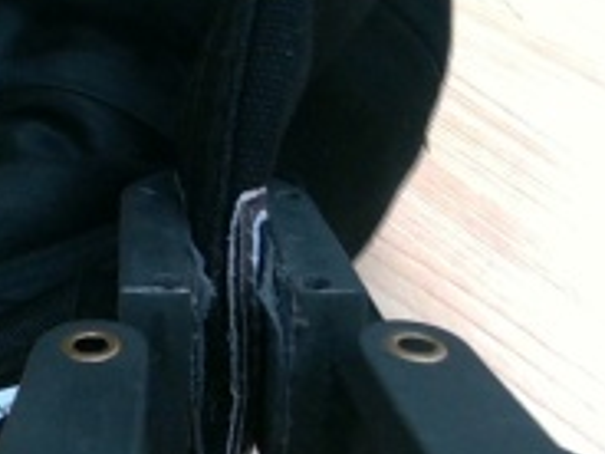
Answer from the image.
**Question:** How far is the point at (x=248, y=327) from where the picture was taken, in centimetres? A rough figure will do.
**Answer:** Around 9 centimetres.

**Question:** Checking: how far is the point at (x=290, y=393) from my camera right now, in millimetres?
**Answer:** It's roughly 81 millimetres from the lens.

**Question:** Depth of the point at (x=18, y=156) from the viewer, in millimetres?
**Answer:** Maybe 188 millimetres.

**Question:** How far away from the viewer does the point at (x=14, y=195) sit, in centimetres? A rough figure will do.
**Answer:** About 18 centimetres from the camera.

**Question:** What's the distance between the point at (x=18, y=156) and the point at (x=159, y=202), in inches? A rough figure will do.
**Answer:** Around 4 inches, point to point.

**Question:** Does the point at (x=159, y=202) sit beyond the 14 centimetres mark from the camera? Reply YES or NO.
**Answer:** NO

